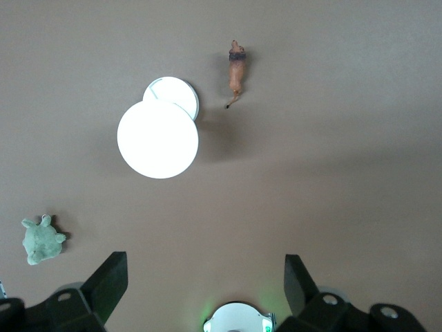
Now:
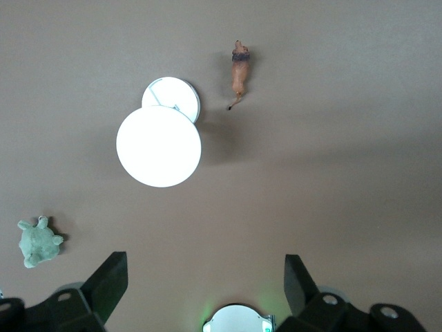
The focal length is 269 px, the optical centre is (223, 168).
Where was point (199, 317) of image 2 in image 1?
[199, 316]
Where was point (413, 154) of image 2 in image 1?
[408, 150]
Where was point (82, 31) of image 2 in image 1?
[86, 34]
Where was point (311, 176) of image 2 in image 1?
[308, 173]
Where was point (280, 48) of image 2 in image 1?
[275, 48]
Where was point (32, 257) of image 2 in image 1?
[35, 254]
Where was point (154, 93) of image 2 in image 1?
[154, 92]
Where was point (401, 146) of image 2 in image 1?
[396, 143]
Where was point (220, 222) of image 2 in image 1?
[219, 219]
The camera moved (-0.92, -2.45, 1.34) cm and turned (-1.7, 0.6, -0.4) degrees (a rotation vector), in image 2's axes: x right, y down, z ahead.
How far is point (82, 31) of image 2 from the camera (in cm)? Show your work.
Match in image 1: (86, 34)
Lens distortion: small
With the camera's turn undone = (86, 34) rotated by (1.7, -0.6, 0.4) degrees = (81, 22)
Parallax in y = 22 − 31 = -9 px, too small to triangulate
Depth ≈ 55.2 cm
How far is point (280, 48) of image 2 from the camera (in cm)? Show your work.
Match in image 1: (275, 48)
Lens distortion: small
With the camera's turn undone = (275, 48) rotated by (1.7, -0.6, 0.4) degrees = (274, 39)
Parallax in y = 39 − 48 = -9 px, too small to triangulate
Depth ≈ 54.3 cm
